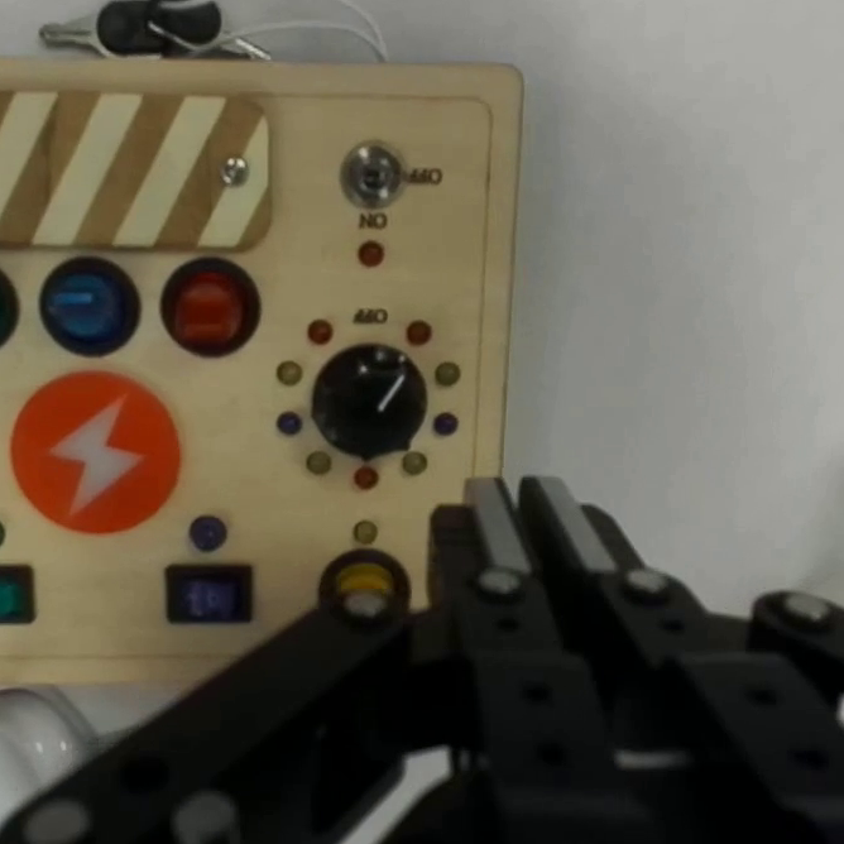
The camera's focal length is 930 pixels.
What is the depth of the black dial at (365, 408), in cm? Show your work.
Actual size ≈ 2.7 cm
Opposite edges: (347, 454), (391, 346)
Size in pixels = √((391 - 347)² + (454 - 346)²) = 117 px
Distance from the camera = focal length × actual size / size in pixels = 930 × 2.7 / 117 = 21.5 cm
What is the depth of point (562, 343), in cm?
24.3
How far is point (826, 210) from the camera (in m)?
0.24
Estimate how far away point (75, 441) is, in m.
0.22
